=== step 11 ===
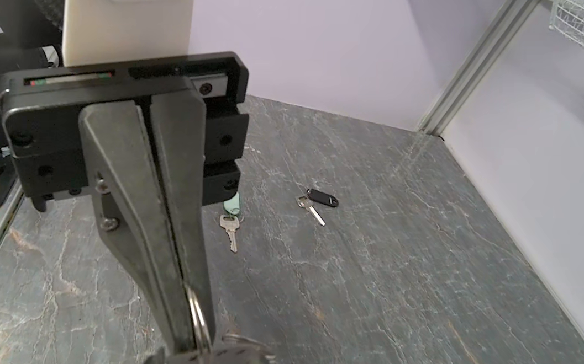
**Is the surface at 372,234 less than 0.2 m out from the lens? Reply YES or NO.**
NO

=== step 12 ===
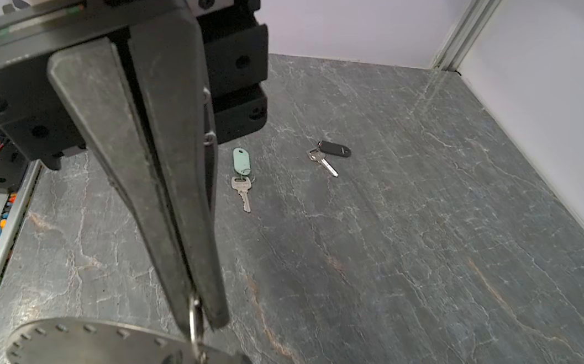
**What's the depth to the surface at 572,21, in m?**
About 0.663 m from the camera.

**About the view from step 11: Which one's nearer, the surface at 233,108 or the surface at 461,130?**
The surface at 233,108 is closer to the camera.

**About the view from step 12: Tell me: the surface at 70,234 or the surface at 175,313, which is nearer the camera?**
The surface at 175,313.

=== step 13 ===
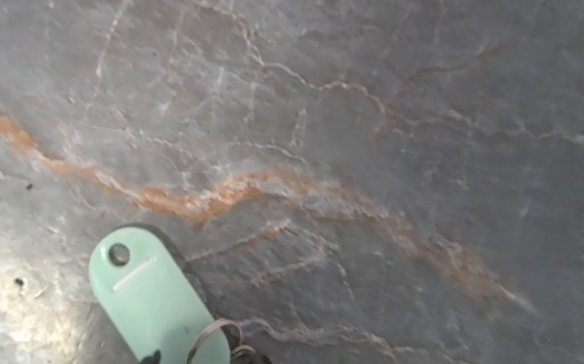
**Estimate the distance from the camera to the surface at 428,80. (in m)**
I'd say 0.119 m.

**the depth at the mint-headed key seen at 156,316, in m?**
The mint-headed key seen at 156,316 sits about 0.097 m away.

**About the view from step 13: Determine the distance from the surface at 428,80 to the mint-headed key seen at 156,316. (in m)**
~0.100 m

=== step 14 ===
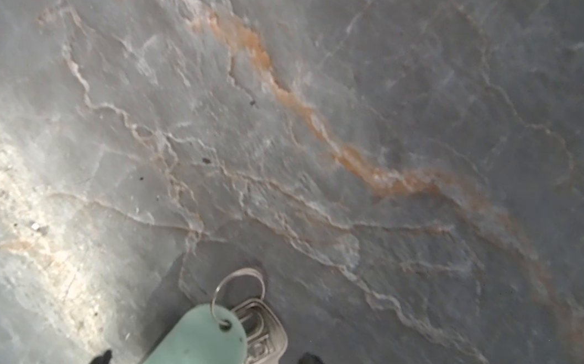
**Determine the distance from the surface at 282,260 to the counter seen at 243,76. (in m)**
approx 0.054 m

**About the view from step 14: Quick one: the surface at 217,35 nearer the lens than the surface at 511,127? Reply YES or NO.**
YES

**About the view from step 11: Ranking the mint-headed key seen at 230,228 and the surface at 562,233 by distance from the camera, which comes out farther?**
The surface at 562,233 is more distant.

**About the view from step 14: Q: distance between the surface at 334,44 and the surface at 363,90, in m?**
0.015 m or so.

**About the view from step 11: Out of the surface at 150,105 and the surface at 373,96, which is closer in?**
The closer one is the surface at 150,105.

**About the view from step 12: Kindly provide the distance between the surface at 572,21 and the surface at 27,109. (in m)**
It comes to 0.772 m.

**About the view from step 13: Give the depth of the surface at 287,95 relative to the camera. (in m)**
About 0.107 m from the camera.

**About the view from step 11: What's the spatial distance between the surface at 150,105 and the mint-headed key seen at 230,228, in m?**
Straight line: 0.341 m.

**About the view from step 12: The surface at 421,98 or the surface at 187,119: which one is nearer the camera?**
Looks like the surface at 187,119.

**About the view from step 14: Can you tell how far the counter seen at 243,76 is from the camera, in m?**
0.108 m or so.

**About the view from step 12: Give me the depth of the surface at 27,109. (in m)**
Its depth is about 0.104 m.

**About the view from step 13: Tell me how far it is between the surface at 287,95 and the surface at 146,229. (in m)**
Somewhere around 0.053 m.

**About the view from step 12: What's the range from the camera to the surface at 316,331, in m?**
It's roughly 0.381 m from the lens.

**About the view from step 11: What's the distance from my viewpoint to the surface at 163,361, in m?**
About 0.088 m from the camera.

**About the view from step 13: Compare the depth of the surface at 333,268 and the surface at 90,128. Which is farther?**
That's the surface at 333,268.

